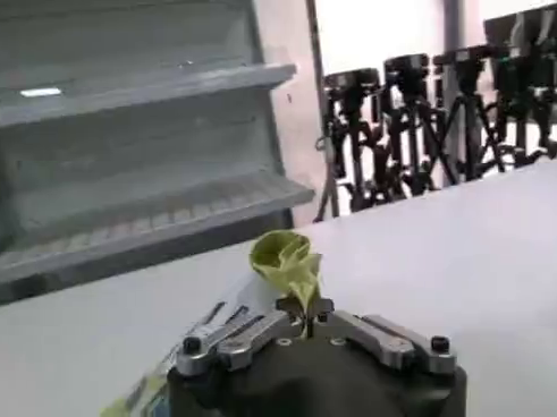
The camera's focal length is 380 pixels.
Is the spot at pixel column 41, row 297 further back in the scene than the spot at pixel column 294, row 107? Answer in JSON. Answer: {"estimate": false}
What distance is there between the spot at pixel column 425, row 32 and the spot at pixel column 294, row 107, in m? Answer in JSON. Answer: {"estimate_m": 0.87}
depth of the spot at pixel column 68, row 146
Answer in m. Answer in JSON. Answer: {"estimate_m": 1.22}
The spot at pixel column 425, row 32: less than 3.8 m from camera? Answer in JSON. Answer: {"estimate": true}
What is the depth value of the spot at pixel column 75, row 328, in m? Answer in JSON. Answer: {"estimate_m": 0.47}
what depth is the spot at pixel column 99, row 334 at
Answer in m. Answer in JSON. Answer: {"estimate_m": 0.44}
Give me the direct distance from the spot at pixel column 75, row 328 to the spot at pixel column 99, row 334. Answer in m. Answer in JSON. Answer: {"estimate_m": 0.05}
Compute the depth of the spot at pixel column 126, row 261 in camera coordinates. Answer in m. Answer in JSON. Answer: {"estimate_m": 1.31}
